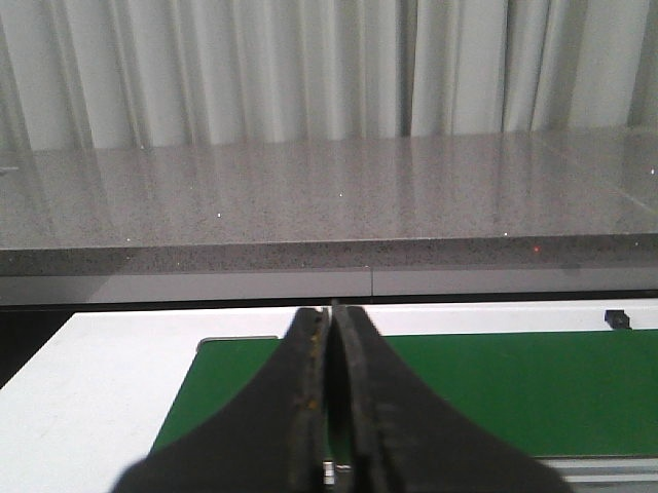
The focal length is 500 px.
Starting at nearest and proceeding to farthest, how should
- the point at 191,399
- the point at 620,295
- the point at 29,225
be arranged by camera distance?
1. the point at 191,399
2. the point at 620,295
3. the point at 29,225

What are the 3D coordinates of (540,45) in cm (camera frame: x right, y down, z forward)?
(46.6, -39.5, 112.7)

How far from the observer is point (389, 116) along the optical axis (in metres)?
1.195

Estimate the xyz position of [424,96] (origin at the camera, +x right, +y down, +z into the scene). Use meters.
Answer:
(0.222, -0.301, 1.190)

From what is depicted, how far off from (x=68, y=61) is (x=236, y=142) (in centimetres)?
41.8

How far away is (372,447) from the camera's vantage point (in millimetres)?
68

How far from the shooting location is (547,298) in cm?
67.4

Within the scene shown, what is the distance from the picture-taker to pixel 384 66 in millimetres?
1156

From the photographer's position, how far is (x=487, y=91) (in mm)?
1169

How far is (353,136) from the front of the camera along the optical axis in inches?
48.26

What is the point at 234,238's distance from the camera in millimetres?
677

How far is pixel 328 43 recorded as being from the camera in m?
1.143

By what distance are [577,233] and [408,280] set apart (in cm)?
21.6

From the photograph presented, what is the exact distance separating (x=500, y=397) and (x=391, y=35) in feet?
3.007

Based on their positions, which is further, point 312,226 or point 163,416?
point 312,226

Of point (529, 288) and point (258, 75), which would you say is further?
point (258, 75)

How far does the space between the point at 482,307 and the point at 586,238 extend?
0.153 metres

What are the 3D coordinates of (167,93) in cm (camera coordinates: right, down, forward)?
(-38.1, -30.4, 118.6)

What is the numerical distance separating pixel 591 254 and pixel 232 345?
1.487 ft

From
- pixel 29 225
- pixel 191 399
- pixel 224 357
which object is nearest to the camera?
pixel 191 399

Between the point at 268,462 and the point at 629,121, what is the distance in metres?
1.360

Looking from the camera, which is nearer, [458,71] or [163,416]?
[163,416]

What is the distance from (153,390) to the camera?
21.20 inches
